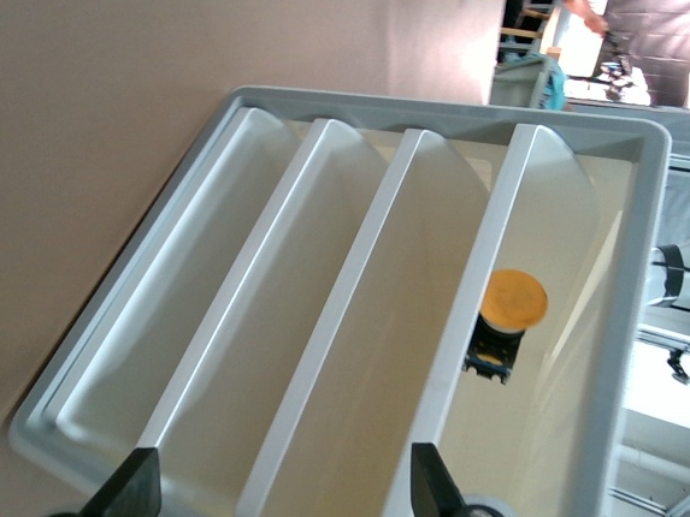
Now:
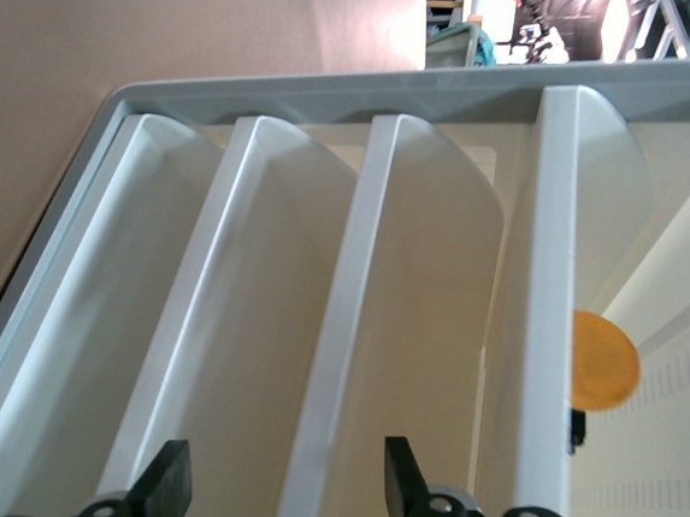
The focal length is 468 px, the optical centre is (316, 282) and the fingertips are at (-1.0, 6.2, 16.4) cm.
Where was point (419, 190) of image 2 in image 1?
[433, 186]
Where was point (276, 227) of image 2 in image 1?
[328, 198]
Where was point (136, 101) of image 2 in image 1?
[248, 98]
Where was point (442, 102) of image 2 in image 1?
[454, 125]
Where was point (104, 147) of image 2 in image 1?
[219, 131]
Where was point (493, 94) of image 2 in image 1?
[486, 123]
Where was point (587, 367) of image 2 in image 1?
[512, 302]
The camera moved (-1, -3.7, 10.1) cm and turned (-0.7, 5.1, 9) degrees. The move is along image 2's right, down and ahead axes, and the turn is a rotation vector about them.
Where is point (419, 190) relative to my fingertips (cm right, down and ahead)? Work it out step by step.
In image 1: (433, 186)
Lens distortion: small
Corrected for the turn = (433, 186) rotated by (0.7, -5.1, -9) degrees = (373, 168)
Parallax in x = 373 − 419 = -46 px
Pixels from centre = 373 − 316 = 57 px
Depth = (focal length × move right − pixels from centre × move ahead) / parallax = (468 × (-1) − 57 × 10.1) / (-46) = (-468 − 575.7) / (-46) = -1043.7 / (-46) = 22.7 cm
Right of the camera = (x − centre x) × depth / focal length = (419 − 316) × 22.7 / 468 = 5.0 cm
Down from the camera = (y − centre y) × depth / focal length = (190 − 282) × 22.7 / 468 = -4.5 cm
From the fingertips = (right, down, depth) − fingertips = (5.0, -4.5, 22.7) − (-1.0, 6.2, 16.4) = (6.0, -10.7, 6.3) cm
Between the fingers? no
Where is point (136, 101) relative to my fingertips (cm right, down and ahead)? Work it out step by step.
In image 1: (248, 98)
Lens distortion: small
Corrected for the turn = (248, 98) rotated by (0.7, -5.1, -9) degrees = (175, 104)
Parallax in x = 175 − 136 = 39 px
Pixels from centre = 175 − 316 = -141 px
Depth = (focal length × move right − pixels from centre × move ahead) / parallax = (468 × (-1) − (-141) × 10.1) / 39 = (-468 − (-1424.1)) / 39 = 956.1 / 39 = 24.5 cm
Right of the camera ≈ -9.5 cm
Down from the camera ≈ -9.6 cm
From the fingertips = (right, down, depth) − fingertips = (-9.5, -9.6, 24.5) − (-1.0, 6.2, 16.4) = (-8.5, -15.8, 8.1) cm
Between the fingers? no
